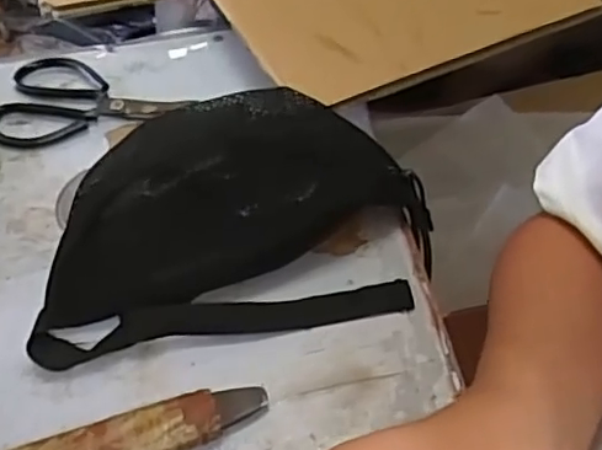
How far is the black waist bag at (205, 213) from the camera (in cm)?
52.3
